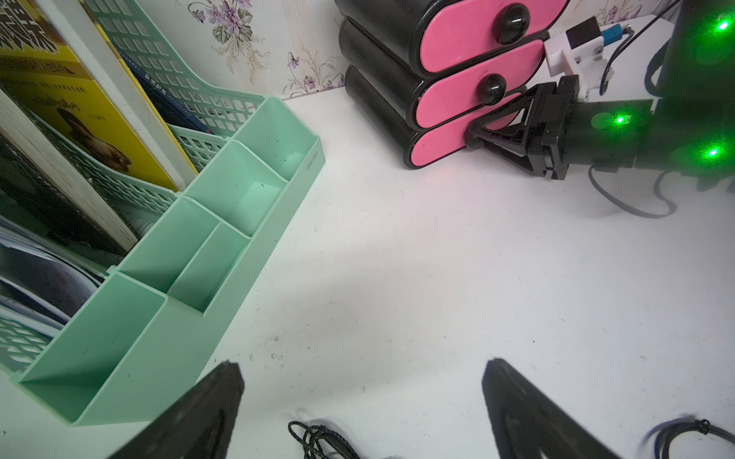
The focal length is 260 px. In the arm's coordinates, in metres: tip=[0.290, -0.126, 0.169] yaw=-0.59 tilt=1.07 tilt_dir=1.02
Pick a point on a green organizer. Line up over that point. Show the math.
Green organizer: pixel (126, 357)
Spot straight below the gripper: (375, 397)
Error right in the image ≈ -0.166 m
Error up in the image ≈ 0.018 m
Image right, in the arm's axes = (cos(yaw), sin(yaw)) = (cos(-0.59), sin(-0.59)) = (0.831, -0.556)
Image up, in the arm's axes = (-sin(yaw), cos(yaw)) = (0.556, 0.831)
Move = error right * image right + error up * image up = -0.166 * (0.831, -0.556) + 0.018 * (0.556, 0.831) = (-0.128, 0.107) m
Target = tip + move = (0.290, -0.126) + (-0.128, 0.107) = (0.162, -0.019) m
Distance to move = sqrt((-0.128)^2 + 0.107^2) = 0.167 m
Lined up before moving (within 0.02 m)? 0.167 >= 0.02, so no
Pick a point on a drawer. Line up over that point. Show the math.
Drawer: pixel (437, 35)
Spot straight below the gripper: (375, 397)
Error right in the image ≈ 0.067 m
Error up in the image ≈ 0.246 m
Image right, in the arm's axes = (cos(yaw), sin(yaw)) = (cos(-0.59), sin(-0.59)) = (0.831, -0.556)
Image up, in the arm's axes = (-sin(yaw), cos(yaw)) = (0.556, 0.831)
Move = error right * image right + error up * image up = 0.067 * (0.831, -0.556) + 0.246 * (0.556, 0.831) = (0.192, 0.167) m
Target = tip + move = (0.290, -0.126) + (0.192, 0.167) = (0.482, 0.041) m
Distance to move = sqrt(0.192^2 + 0.167^2) = 0.254 m
Lined up before moving (within 0.02 m)? 0.254 >= 0.02, so no
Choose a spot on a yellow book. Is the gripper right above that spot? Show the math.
Yellow book: pixel (98, 128)
Spot straight below the gripper: (375, 397)
Error right in the image ≈ -0.294 m
Error up in the image ≈ 0.231 m
Image right, in the arm's axes = (cos(yaw), sin(yaw)) = (cos(-0.59), sin(-0.59)) = (0.831, -0.556)
Image up, in the arm's axes = (-sin(yaw), cos(yaw)) = (0.556, 0.831)
Move = error right * image right + error up * image up = -0.294 * (0.831, -0.556) + 0.231 * (0.556, 0.831) = (-0.116, 0.355) m
Target = tip + move = (0.290, -0.126) + (-0.116, 0.355) = (0.174, 0.229) m
Distance to move = sqrt((-0.116)^2 + 0.355^2) = 0.373 m
Lined up (within 0.02 m)? 0.373 >= 0.02, so no
